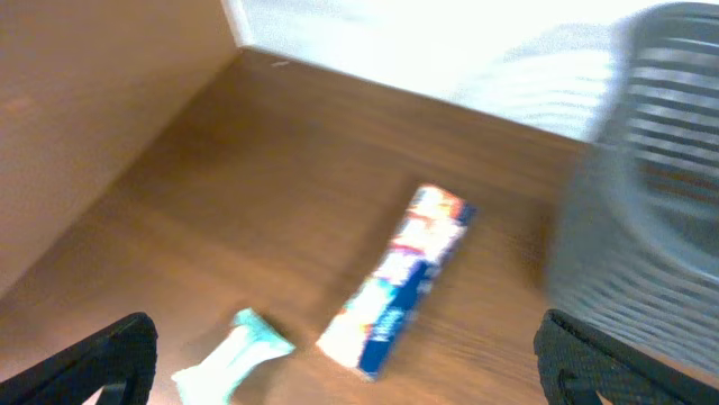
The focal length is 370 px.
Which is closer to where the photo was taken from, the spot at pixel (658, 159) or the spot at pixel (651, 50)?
The spot at pixel (651, 50).

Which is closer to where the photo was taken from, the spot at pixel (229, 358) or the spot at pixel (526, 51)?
The spot at pixel (229, 358).

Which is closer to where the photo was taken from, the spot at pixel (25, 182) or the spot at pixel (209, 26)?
The spot at pixel (25, 182).

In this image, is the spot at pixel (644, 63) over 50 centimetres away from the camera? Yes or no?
No.

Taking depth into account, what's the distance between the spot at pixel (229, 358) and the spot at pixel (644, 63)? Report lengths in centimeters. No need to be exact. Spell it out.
Fifty-three centimetres.

